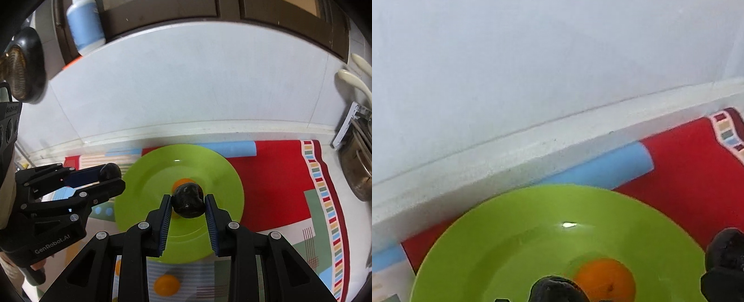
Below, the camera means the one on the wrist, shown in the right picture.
* **the point at 572,247 vs the orange at 608,285 nearer:** the orange at 608,285
* **est. distance the white tiled wall at 444,65 to the green plate at 467,268:** 0.133 m
* **camera-to-green plate at 467,268 distance:** 0.219 m
* **distance from camera to the point at 713,45:** 0.367 m
* **the white tiled wall at 444,65 vs the point at 624,90 farther:** the point at 624,90
* **the point at 633,230 z-depth:** 0.262 m
